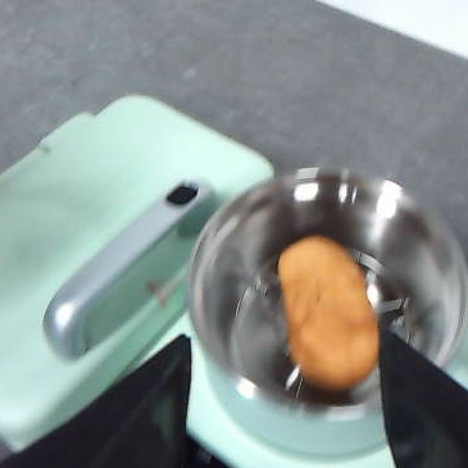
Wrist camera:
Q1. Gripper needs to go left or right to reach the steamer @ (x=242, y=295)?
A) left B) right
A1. A) left

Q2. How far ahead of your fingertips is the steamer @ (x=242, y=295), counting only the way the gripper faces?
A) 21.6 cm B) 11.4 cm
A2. A) 21.6 cm

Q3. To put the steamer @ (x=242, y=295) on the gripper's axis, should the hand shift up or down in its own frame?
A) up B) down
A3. B) down

